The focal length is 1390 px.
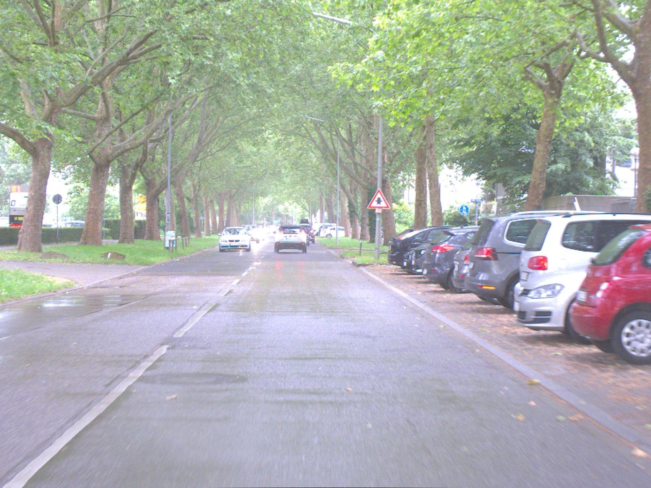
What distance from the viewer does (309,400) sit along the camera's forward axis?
41.2 feet

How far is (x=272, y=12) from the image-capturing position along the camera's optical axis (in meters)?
52.7

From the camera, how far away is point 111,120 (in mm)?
65791

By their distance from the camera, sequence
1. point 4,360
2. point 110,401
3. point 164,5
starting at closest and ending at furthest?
point 110,401 → point 4,360 → point 164,5

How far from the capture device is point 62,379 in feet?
47.6

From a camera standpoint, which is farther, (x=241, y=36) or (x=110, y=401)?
(x=241, y=36)

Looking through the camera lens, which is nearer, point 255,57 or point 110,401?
point 110,401

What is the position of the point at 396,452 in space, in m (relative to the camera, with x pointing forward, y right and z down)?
(9.66, 0.49, 1.43)

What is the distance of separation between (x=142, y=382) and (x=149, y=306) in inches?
533

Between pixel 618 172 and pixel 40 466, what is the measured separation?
5547cm

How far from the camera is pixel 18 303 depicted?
26953 millimetres

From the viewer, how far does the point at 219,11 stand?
4605 cm

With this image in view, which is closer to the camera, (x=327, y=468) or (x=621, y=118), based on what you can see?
(x=327, y=468)

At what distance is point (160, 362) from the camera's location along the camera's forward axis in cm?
1595

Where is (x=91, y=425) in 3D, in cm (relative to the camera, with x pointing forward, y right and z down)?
(1101, -184, 142)

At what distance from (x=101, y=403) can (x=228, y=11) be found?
3534 cm

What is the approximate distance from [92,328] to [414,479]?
13050 mm

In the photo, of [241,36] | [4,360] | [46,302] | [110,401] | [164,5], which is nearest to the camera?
[110,401]

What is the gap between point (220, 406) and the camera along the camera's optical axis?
12185mm

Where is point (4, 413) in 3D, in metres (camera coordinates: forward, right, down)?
(11.68, -2.69, 1.41)

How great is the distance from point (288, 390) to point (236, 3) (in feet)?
135

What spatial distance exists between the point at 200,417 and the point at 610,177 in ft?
175

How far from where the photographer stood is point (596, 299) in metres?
15.4
